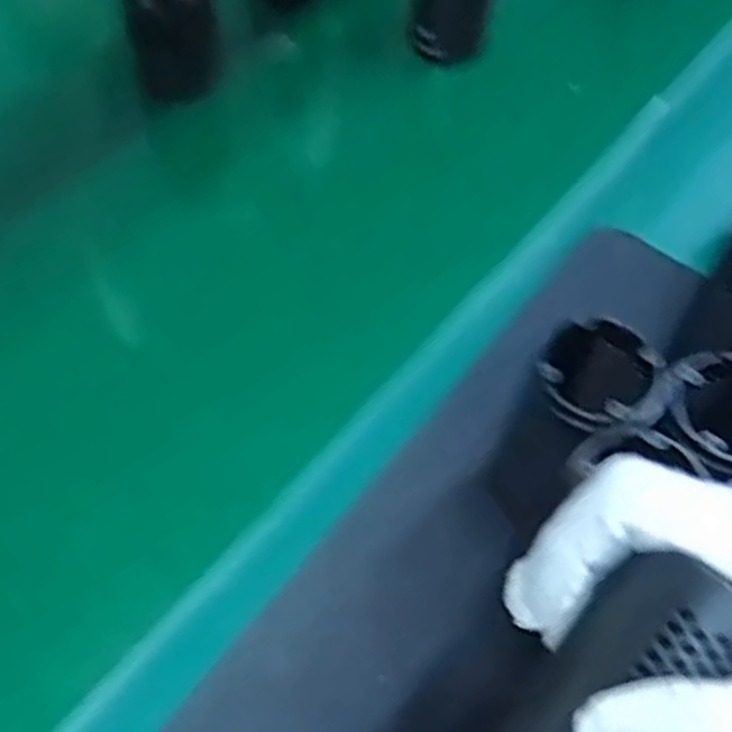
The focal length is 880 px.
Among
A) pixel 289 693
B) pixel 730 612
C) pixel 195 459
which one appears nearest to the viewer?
pixel 730 612

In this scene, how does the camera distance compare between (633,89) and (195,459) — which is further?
(195,459)

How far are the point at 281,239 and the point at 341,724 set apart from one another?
1.707 ft

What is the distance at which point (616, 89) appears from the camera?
0.655 meters

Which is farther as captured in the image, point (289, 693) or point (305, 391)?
point (305, 391)

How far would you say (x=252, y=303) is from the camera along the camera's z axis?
824 mm

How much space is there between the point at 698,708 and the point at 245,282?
675mm

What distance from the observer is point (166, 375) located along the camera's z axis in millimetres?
823

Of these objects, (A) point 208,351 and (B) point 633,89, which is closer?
(B) point 633,89

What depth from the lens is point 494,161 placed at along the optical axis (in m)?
0.706

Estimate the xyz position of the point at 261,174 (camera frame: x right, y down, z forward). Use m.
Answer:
(-0.090, -0.164, 0.793)

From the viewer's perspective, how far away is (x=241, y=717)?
37.4 centimetres

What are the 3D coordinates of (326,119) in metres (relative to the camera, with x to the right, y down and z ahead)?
(-0.032, -0.200, 0.755)

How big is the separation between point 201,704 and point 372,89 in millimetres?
519

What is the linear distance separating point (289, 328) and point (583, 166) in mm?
305

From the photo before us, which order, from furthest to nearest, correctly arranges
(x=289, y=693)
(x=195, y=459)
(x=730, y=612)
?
1. (x=195, y=459)
2. (x=289, y=693)
3. (x=730, y=612)

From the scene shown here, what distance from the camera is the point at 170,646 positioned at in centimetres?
38.0

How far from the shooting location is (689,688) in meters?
0.188

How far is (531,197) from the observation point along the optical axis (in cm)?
70.0

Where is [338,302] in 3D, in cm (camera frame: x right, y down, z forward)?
(-2.4, -5.5, 81.1)

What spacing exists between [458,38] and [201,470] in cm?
43.2

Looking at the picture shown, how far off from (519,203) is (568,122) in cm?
7.6

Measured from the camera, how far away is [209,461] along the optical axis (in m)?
0.827
